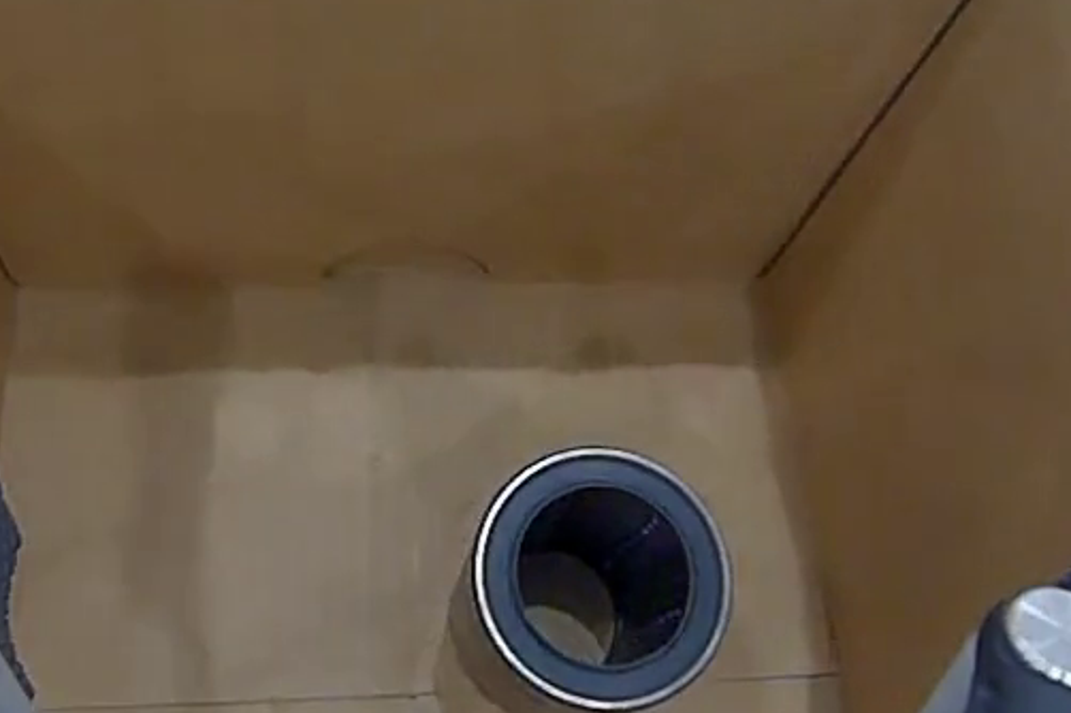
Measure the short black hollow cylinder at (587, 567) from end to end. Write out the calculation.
Real span ~ 5.2 cm
Opposite edges: (505, 485), (698, 678)
Span in the image = sqrt((698 - 505)**2 + (678 - 485)**2) = 273 px
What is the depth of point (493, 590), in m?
0.206
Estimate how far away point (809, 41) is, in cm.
22.4
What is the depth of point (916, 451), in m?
0.233
